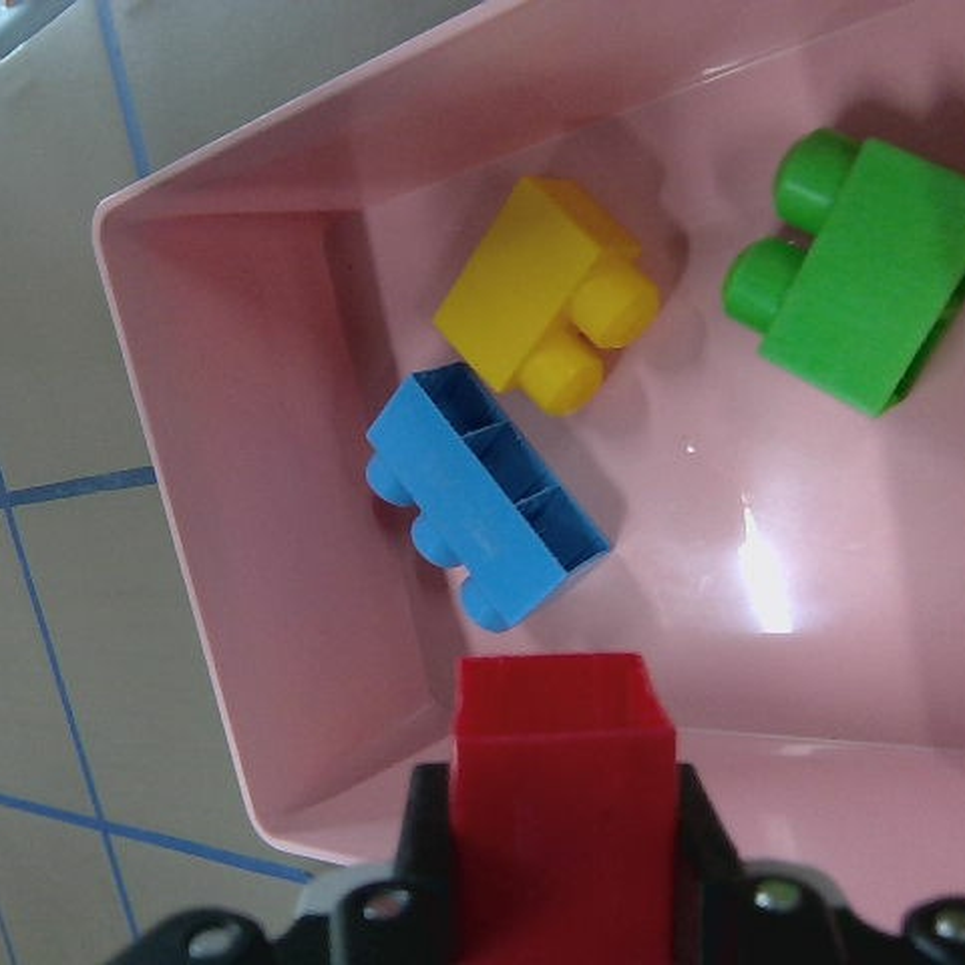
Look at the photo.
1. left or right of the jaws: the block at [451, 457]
Left.
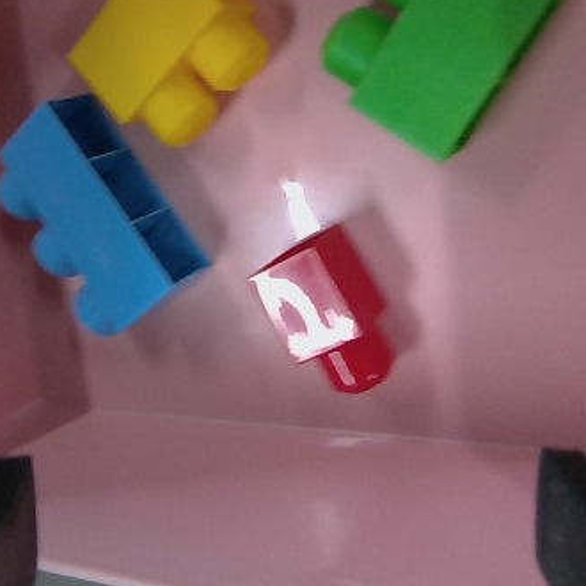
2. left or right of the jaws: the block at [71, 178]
Left.
